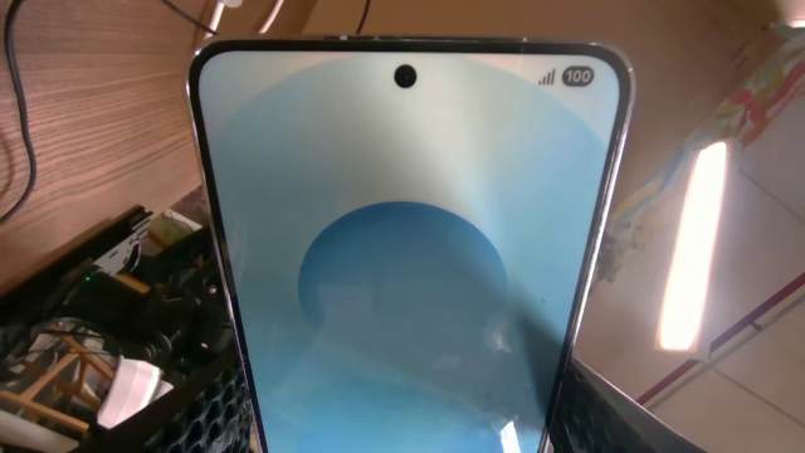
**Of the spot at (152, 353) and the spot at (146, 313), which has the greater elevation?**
the spot at (152, 353)

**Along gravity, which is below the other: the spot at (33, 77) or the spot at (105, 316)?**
the spot at (33, 77)

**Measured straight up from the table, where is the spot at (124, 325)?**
approx. 10.1 centimetres

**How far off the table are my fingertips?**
approx. 25.7 centimetres

